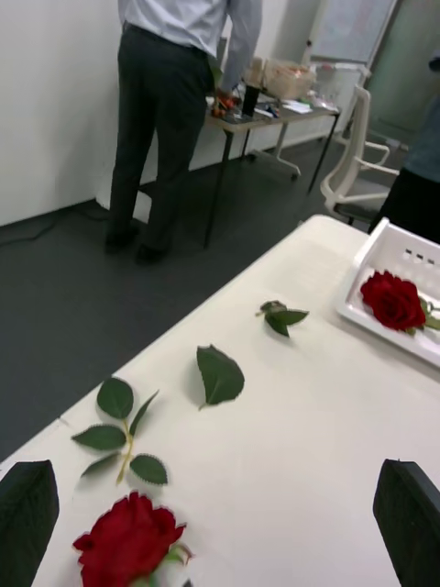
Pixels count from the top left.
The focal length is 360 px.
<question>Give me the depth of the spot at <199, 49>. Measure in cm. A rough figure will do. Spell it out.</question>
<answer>one hundred thirty-two centimetres</answer>
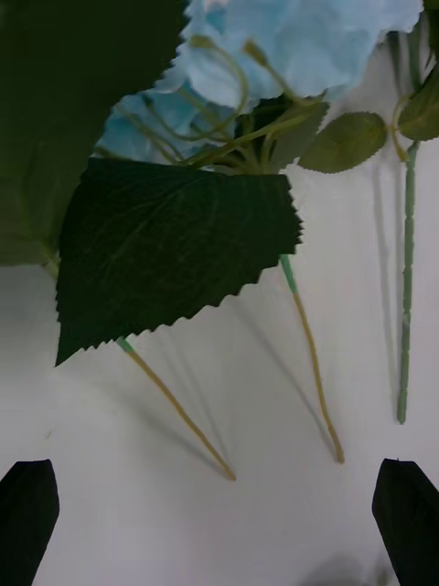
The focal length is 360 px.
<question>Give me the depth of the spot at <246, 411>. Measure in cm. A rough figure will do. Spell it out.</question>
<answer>twenty-four centimetres</answer>
